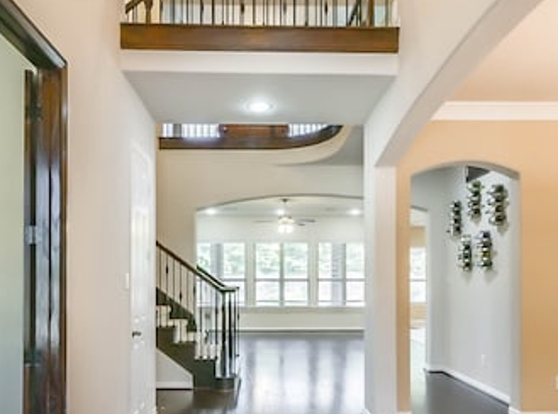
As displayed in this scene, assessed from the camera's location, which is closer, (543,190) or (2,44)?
(2,44)

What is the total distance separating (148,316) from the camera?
15.3 feet

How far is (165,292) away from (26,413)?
385 centimetres

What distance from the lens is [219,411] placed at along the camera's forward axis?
505cm

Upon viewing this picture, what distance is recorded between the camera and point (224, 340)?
6.30 metres

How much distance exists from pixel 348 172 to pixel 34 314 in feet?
16.3

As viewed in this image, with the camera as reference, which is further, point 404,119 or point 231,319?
point 231,319

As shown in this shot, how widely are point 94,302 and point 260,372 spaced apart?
4.16 m

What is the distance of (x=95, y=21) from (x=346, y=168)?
4.19m

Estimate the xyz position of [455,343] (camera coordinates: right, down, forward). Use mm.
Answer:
(2186, 1689, 6308)

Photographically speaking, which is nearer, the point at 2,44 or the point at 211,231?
the point at 2,44

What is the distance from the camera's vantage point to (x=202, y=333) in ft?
21.1

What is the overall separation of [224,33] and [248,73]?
30 cm

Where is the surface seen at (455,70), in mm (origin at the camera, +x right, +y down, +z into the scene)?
(928, -709, 2782)

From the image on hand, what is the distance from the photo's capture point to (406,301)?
15.4 ft

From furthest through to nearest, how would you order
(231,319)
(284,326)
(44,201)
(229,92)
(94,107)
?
(284,326), (231,319), (229,92), (94,107), (44,201)

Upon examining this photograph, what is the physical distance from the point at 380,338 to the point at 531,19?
2614 millimetres

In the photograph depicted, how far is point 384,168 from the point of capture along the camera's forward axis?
4547 mm

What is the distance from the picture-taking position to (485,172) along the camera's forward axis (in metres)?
5.70

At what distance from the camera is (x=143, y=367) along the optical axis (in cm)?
453

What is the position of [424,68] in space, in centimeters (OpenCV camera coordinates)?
(84, -79, 307)

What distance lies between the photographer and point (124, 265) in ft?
12.9

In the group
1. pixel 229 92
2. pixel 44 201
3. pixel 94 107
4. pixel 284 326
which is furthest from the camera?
pixel 284 326
